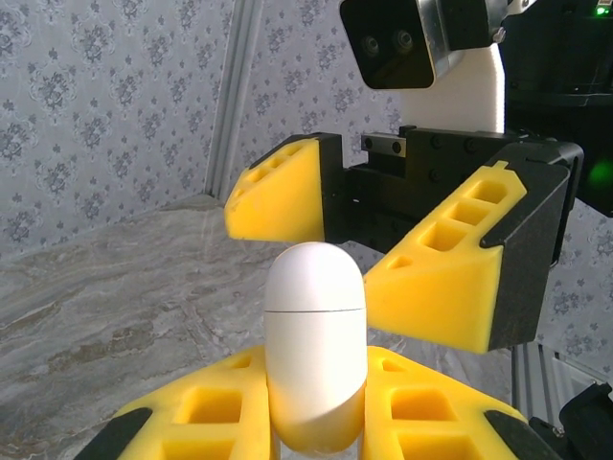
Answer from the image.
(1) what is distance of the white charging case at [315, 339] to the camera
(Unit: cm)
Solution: The camera is 6.8 centimetres from the white charging case at [315, 339].
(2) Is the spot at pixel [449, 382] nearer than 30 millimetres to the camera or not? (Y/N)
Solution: N
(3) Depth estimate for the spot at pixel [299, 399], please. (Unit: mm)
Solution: Close to 68 millimetres.
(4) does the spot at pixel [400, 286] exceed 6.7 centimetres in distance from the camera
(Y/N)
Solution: Y
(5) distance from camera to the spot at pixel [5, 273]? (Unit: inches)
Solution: Its depth is about 19.8 inches.
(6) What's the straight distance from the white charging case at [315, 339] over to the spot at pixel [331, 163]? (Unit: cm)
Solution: Looks like 14.2 centimetres.
